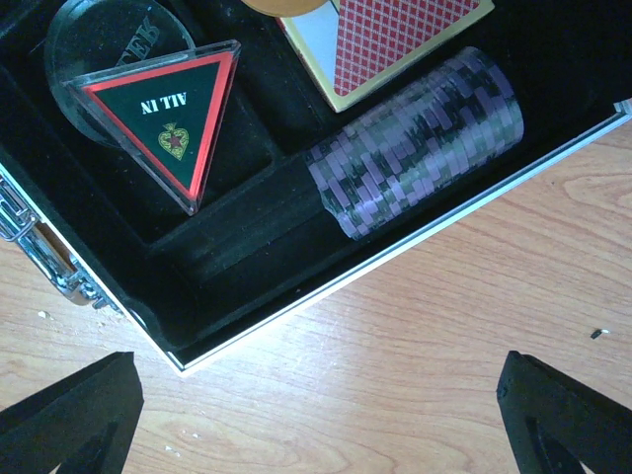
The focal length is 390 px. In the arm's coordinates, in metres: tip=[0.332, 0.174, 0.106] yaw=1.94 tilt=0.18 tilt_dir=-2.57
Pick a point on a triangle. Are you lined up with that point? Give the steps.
Triangle: at (161, 109)
Spot straight below the gripper: (327, 278)
Gap right in the picture ≈ -0.067 m
Gap up in the picture ≈ 0.066 m
Picture right, in the arm's axes = (cos(yaw), sin(yaw)) = (cos(1.94), sin(1.94)) = (-0.361, 0.933)
Picture up, in the arm's axes = (-sin(yaw), cos(yaw)) = (-0.933, -0.361)
Move = gap right × picture right + gap up × picture up = -0.067 × (-0.361, 0.933) + 0.066 × (-0.933, -0.361) = (-0.037, -0.086) m
New position = tip + move = (0.332, 0.174) + (-0.037, -0.086) = (0.295, 0.088) m
Distance to move = √((-0.037)² + (-0.086)²) = 0.094 m
Lined up (within 0.02 m)? 0.094 ≥ 0.02, so no
